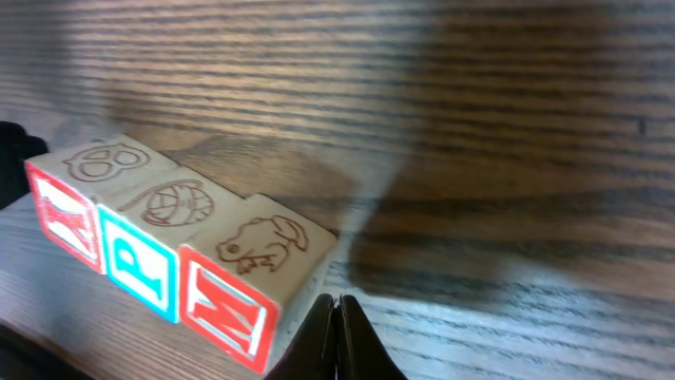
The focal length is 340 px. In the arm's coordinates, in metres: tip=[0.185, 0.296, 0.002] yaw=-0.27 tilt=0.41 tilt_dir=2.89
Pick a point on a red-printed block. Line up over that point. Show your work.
Red-printed block: at (66, 211)
Spot straight below the gripper: (350, 286)
Error right in the picture ≈ -0.078 m
Error up in the picture ≈ 0.024 m
Picture right, in the arm's axes = (cos(yaw), sin(yaw)) = (cos(-0.27), sin(-0.27)) = (0.964, -0.267)
Picture up, in the arm's axes = (-sin(yaw), cos(yaw)) = (0.267, 0.964)
Move = error right × picture right + error up × picture up = -0.078 × (0.964, -0.267) + 0.024 × (0.267, 0.964) = (-0.069, 0.044) m
Target = tip + move = (0.185, 0.296) + (-0.069, 0.044) = (0.116, 0.340) m
Distance to move = √((-0.069)² + 0.044²) = 0.082 m
Lined up to begin with (within 0.02 m)? 0.082 ≥ 0.02, so no
